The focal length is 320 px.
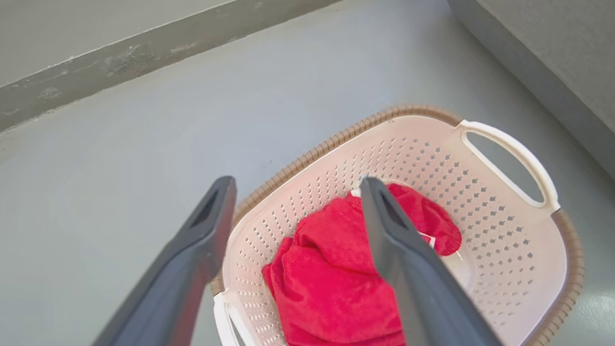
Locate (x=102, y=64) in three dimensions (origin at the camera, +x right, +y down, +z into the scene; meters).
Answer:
(-0.327, -0.174, 0.474)

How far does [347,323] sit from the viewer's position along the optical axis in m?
0.328

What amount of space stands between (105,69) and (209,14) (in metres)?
0.192

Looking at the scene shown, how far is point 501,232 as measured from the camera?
0.338 m

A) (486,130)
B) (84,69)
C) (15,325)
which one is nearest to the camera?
(486,130)

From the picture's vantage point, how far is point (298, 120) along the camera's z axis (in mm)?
487

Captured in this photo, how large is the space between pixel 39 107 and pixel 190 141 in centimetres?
26.8

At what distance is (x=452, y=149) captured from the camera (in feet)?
1.105

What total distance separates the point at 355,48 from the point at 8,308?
2.097 feet

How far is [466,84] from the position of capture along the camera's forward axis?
516mm

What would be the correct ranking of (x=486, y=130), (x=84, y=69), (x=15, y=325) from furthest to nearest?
(x=84, y=69) → (x=15, y=325) → (x=486, y=130)

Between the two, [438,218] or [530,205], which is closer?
[530,205]

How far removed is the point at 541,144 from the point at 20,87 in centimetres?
78.2

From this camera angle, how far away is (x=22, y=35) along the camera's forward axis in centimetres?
46.7

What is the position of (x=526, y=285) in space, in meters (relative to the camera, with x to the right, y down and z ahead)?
(0.206, 0.105, 0.302)

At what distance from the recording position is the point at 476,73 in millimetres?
526

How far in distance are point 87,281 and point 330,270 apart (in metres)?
0.312

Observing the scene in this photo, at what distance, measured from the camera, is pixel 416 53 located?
54.4 cm

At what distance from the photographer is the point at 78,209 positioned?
42.3 cm

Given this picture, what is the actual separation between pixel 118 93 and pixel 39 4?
0.223 meters

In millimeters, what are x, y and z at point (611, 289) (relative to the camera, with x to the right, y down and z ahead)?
(369, 142, 385)

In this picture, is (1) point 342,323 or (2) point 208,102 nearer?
(1) point 342,323
